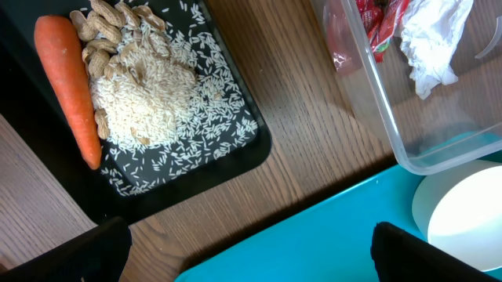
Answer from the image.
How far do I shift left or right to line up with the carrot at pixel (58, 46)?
Left by 15.2 centimetres
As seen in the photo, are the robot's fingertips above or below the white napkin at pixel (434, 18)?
Below
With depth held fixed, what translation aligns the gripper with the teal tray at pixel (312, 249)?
Right by 7.3 centimetres and down by 17.8 centimetres
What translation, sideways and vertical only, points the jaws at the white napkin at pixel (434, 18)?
Right by 14.7 centimetres and up by 7.2 centimetres
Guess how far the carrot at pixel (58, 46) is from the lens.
19.9 centimetres
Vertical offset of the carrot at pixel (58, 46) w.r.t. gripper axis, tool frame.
Up by 5.2 centimetres
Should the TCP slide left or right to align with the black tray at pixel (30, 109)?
Left
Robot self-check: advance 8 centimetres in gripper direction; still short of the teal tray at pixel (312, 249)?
Yes
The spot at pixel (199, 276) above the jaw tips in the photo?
No
